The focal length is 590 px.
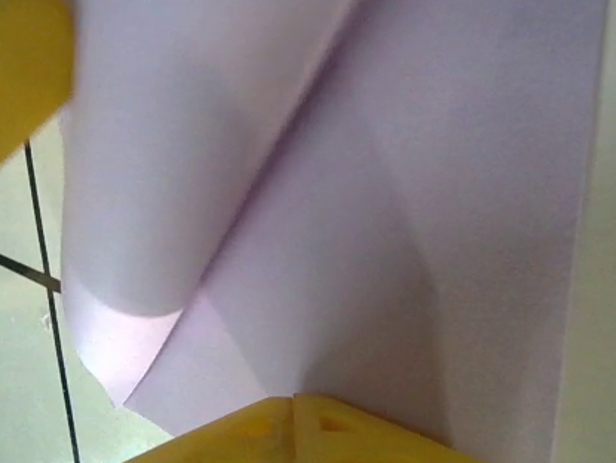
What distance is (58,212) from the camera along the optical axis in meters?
0.144

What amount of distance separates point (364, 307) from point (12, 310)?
0.474 feet

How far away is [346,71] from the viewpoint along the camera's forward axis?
0.075 metres

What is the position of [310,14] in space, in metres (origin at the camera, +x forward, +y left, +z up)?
(0.075, 0.000, 0.028)

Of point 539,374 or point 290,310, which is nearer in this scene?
point 539,374

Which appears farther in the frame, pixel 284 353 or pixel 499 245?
pixel 284 353

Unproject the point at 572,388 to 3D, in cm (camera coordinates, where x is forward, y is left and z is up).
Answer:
(6.5, -2.9, -1.7)

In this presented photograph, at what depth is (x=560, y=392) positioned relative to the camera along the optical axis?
0.066m

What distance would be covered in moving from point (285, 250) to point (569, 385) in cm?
4.3

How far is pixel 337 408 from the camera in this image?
0.278ft

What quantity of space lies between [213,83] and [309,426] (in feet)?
0.168

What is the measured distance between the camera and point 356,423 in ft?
0.263

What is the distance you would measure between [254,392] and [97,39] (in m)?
0.066

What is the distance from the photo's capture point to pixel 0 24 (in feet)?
0.243

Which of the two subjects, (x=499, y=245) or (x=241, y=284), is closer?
(x=499, y=245)

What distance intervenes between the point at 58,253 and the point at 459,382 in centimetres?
11.3

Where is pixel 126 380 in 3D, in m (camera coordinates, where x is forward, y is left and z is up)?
(0.134, 0.042, -0.034)

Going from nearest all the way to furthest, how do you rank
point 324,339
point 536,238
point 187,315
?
point 536,238
point 324,339
point 187,315

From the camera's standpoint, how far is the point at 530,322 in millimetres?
67

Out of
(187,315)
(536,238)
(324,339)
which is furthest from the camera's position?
(187,315)

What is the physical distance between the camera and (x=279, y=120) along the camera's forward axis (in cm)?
8.4

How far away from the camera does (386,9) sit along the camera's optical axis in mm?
69
